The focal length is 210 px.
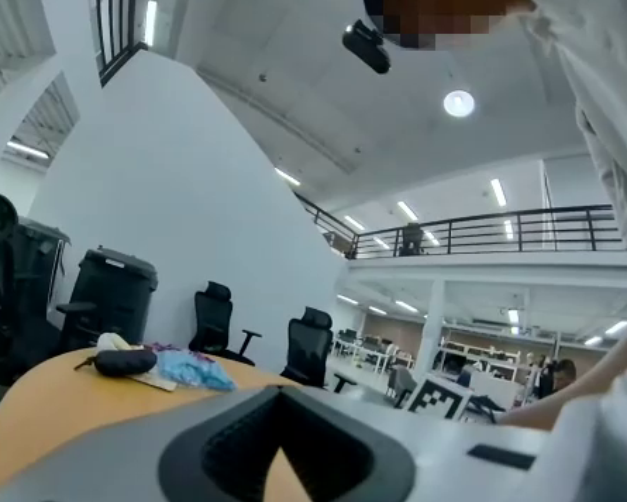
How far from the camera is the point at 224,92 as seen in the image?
165.60 inches

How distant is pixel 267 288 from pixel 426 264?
287.8 centimetres

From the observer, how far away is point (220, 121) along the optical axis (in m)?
2.295

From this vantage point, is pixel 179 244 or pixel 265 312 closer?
pixel 179 244

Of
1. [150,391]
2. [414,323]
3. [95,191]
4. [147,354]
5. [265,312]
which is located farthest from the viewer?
[414,323]

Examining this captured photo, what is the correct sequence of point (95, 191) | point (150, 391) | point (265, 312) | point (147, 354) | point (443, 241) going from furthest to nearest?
point (443, 241), point (265, 312), point (95, 191), point (147, 354), point (150, 391)

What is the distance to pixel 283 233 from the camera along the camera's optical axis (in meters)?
2.913

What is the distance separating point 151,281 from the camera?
1281 mm

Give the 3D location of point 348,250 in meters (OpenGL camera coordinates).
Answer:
(0.939, 0.027, -5.698)

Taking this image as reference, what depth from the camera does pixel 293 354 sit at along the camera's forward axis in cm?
172.1

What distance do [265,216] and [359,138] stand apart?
3532 mm

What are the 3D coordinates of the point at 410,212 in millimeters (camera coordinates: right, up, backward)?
(2542, 1043, -5464)

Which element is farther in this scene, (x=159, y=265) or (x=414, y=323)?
(x=414, y=323)

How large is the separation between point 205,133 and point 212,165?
0.414 metres

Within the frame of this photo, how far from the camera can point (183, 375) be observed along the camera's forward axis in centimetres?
46.7

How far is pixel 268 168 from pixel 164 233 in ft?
5.229

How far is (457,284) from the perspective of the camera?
11.119ft

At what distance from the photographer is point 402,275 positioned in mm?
4137

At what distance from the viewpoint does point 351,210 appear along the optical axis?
6.177 metres

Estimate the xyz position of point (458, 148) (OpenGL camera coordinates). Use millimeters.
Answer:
(3091, 2213, -4036)

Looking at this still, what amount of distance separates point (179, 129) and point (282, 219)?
168.2cm

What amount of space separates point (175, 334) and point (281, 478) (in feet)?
6.814

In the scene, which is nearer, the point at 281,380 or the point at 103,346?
the point at 103,346
